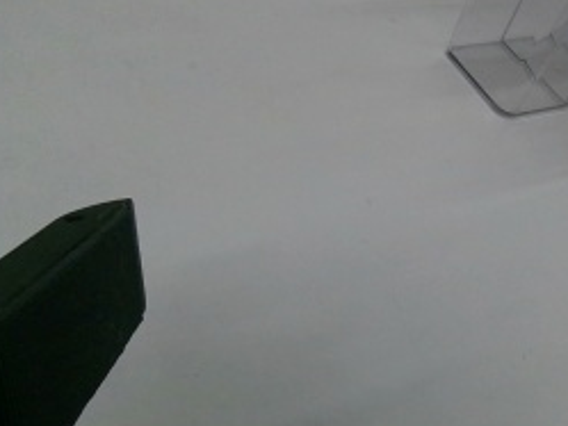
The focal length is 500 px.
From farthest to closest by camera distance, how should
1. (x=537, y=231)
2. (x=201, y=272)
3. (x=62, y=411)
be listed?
(x=537, y=231), (x=201, y=272), (x=62, y=411)

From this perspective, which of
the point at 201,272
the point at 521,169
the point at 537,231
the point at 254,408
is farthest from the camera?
the point at 521,169

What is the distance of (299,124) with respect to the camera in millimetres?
219

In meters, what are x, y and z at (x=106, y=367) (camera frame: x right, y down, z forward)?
(-0.028, 0.025, 0.082)

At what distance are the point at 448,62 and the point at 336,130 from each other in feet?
0.30

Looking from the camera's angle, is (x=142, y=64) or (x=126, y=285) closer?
(x=126, y=285)

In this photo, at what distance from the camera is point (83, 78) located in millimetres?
222

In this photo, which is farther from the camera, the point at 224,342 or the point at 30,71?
the point at 30,71

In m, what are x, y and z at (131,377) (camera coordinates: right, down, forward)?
(-0.043, 0.047, 0.147)

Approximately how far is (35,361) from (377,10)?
0.894ft

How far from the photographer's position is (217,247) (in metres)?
0.18

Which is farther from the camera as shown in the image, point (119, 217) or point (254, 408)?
point (254, 408)

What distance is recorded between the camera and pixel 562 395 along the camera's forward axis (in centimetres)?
15.4

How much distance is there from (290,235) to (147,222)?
5.0 centimetres

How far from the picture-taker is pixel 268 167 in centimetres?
20.2

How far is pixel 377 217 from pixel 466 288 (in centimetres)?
4.3

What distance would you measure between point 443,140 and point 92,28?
0.17 meters

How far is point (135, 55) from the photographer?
9.25 inches

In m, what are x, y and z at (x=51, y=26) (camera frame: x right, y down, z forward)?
(-0.106, -0.086, 0.240)

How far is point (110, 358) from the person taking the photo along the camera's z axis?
0.273ft

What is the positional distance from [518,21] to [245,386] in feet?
0.67

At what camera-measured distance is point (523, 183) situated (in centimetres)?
21.2

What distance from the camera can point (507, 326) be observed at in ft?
0.55
